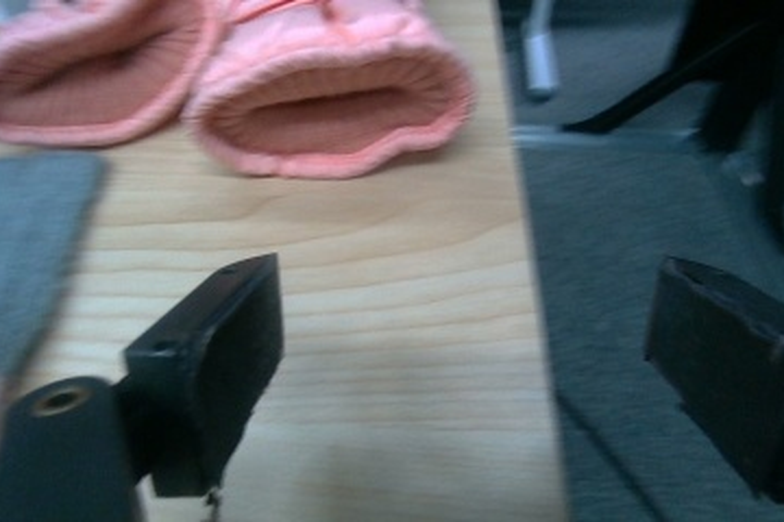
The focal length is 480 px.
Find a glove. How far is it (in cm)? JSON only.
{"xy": [332, 90], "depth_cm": 15.8}
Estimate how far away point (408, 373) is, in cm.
12.8
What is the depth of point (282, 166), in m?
0.180
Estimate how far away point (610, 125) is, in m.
1.174
